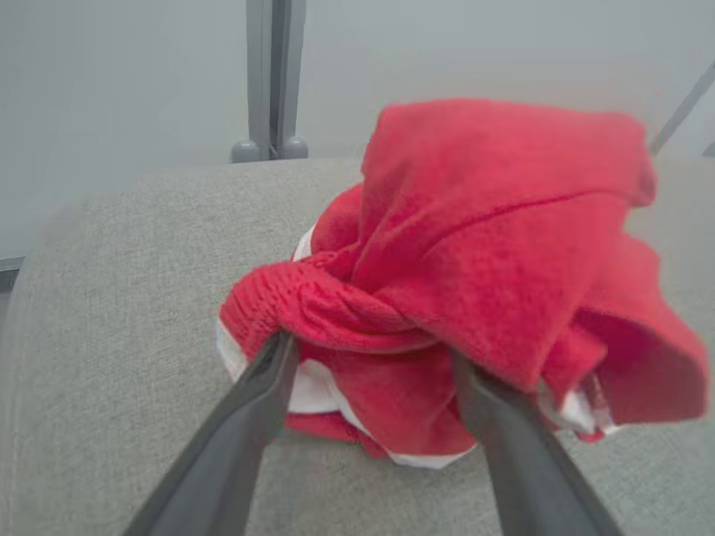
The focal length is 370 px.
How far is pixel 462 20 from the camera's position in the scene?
535 mm

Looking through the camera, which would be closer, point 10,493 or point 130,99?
point 10,493

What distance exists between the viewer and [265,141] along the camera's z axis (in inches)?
21.69

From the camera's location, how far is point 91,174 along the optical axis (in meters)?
0.49

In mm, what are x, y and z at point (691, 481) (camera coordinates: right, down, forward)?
(138, 88, 142)

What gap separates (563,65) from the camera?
26.26 inches

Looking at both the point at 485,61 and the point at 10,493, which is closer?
the point at 10,493

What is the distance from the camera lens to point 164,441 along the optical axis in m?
0.13

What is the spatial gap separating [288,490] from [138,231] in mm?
157

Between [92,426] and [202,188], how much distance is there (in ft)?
0.49

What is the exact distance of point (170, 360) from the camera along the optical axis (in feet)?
0.49

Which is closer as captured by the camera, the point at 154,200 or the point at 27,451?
the point at 27,451

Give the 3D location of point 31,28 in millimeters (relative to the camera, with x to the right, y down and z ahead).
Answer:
(-325, -239, 354)

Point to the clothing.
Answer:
(488, 246)

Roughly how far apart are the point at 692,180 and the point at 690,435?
31.4cm

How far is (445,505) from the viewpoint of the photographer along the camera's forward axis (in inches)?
4.96

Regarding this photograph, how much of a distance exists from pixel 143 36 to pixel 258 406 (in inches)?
18.94

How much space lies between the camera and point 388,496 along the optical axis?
0.13 meters
